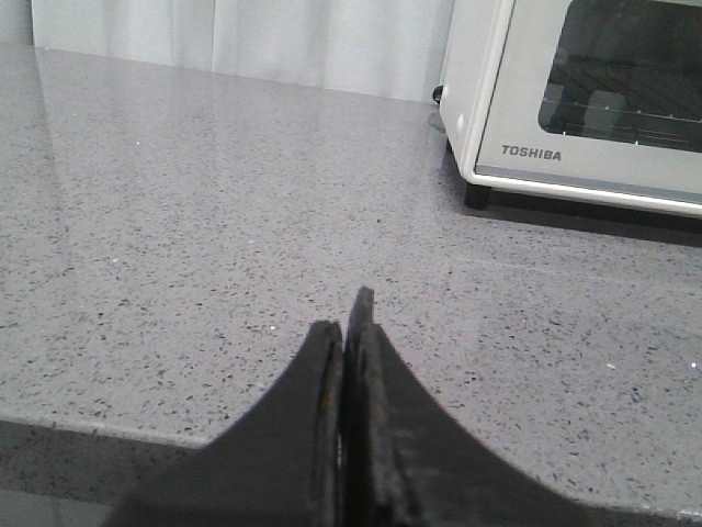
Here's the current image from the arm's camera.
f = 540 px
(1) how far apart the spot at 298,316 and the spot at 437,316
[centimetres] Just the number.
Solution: 7.0
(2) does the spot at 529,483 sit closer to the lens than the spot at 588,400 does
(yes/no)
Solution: yes
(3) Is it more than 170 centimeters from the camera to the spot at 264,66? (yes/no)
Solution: no
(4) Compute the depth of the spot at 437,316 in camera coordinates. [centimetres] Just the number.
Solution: 27.0
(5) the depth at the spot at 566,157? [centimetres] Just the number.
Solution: 36.9
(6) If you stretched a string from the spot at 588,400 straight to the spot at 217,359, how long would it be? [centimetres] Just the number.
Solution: 15.6
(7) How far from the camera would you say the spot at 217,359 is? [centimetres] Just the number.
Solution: 22.4
